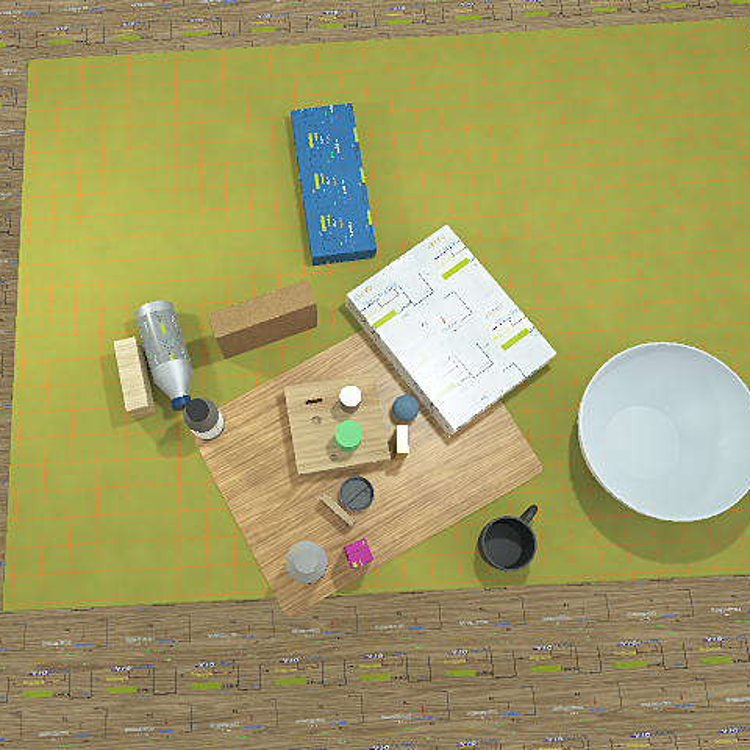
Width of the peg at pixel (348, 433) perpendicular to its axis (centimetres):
3.8 cm
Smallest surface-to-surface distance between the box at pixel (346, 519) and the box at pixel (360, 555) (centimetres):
2.3 cm
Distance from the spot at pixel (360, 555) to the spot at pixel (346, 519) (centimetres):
6.7 cm
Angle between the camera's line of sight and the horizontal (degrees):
75°
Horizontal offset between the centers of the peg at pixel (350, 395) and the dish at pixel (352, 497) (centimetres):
12.8 cm
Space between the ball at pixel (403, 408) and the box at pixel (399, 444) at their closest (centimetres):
1.6 cm
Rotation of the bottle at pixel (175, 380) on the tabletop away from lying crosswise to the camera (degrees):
71°
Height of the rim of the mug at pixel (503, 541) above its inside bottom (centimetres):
5.5 cm
